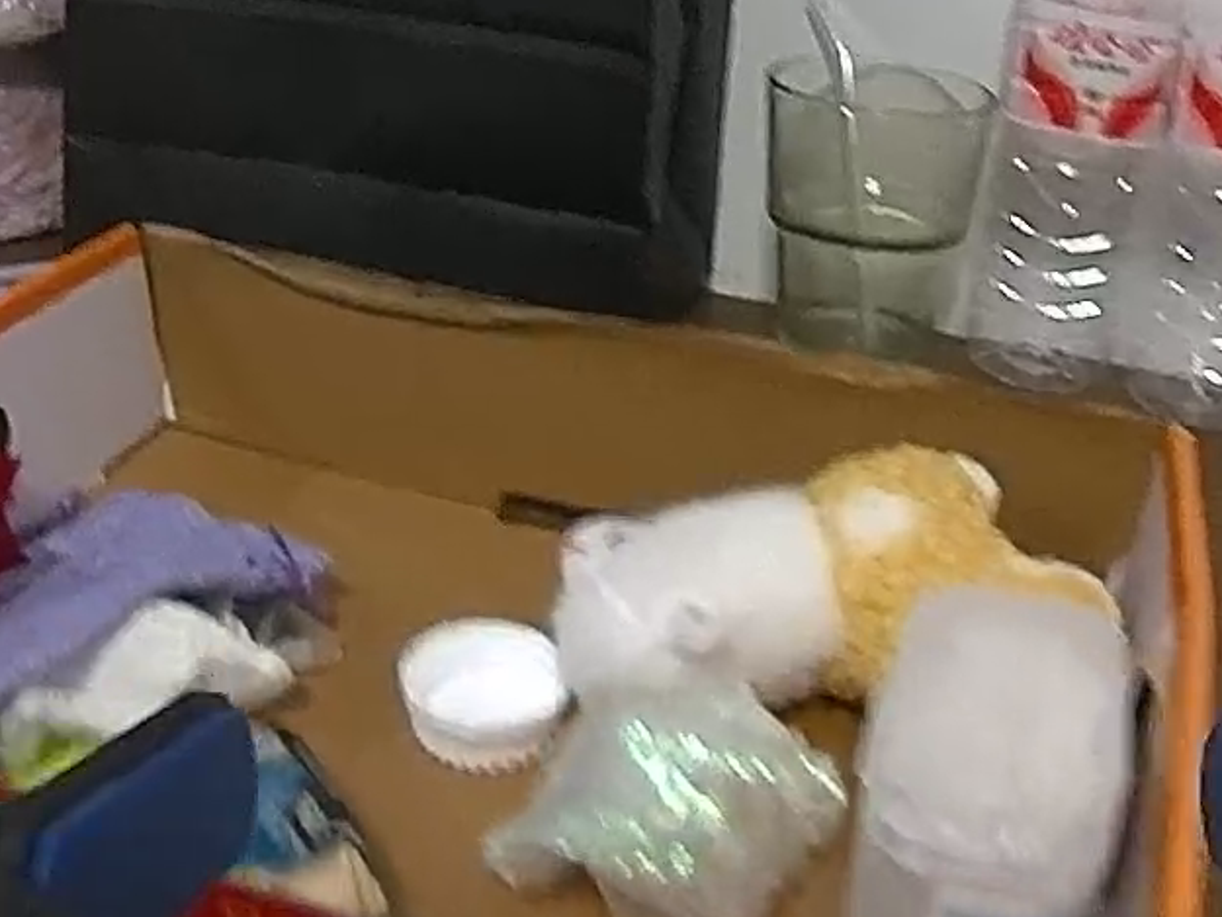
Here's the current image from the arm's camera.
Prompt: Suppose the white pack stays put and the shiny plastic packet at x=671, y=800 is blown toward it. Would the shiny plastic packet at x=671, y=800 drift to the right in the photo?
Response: Yes

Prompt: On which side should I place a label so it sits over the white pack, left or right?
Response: Right

